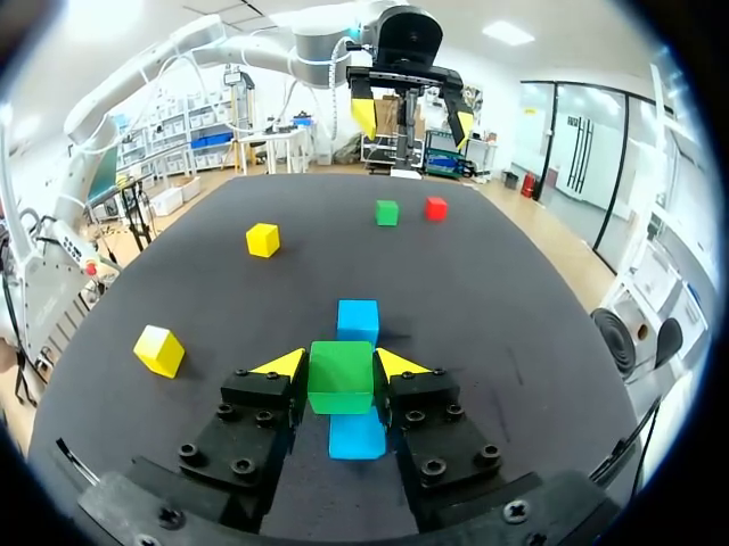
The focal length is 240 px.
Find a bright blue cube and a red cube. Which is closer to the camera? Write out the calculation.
Bright blue cube: pixel (358, 317), depth ≈ 17.5 cm
Red cube: pixel (436, 207), depth ≈ 37.9 cm
Depths: 17.5 < 37.9
Answer: bright blue cube
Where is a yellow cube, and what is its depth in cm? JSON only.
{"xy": [262, 238], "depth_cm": 27.2}
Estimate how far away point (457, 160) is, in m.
3.509
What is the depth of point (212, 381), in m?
0.148
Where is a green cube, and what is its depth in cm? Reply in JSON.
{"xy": [340, 364], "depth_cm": 9.9}
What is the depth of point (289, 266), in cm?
27.2
